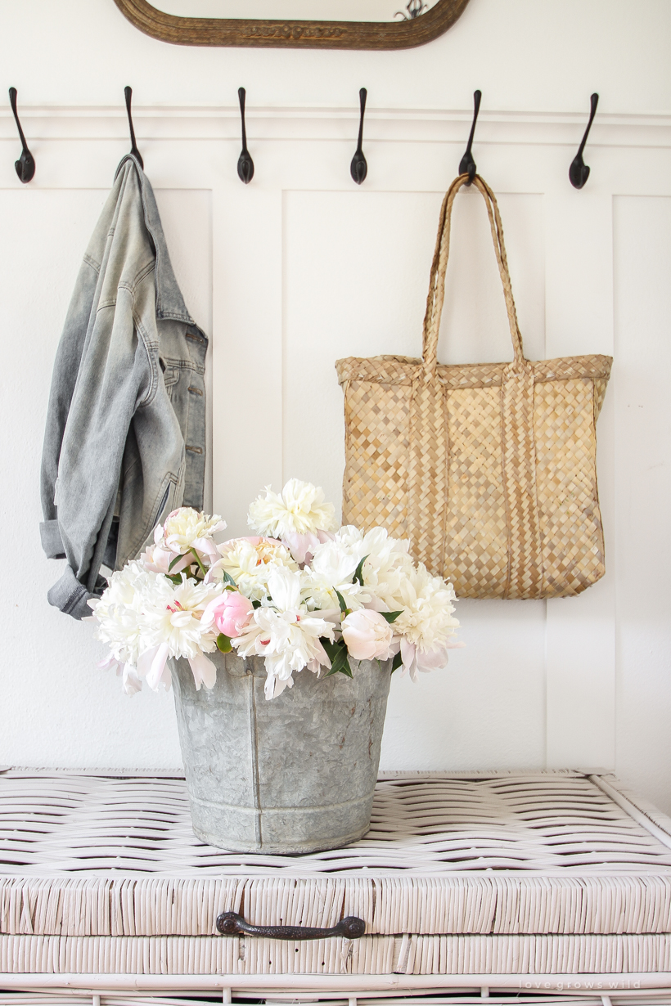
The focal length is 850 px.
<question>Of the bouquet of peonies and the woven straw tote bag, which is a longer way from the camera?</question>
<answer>woven straw tote bag</answer>
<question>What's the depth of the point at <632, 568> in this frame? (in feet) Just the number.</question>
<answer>4.5</answer>
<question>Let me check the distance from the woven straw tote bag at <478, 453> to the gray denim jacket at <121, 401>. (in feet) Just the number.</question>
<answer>1.7</answer>
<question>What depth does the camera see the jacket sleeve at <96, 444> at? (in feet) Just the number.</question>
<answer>3.9</answer>
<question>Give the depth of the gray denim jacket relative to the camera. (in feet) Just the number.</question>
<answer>3.9</answer>
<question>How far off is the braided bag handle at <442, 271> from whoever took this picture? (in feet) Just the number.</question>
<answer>4.2</answer>
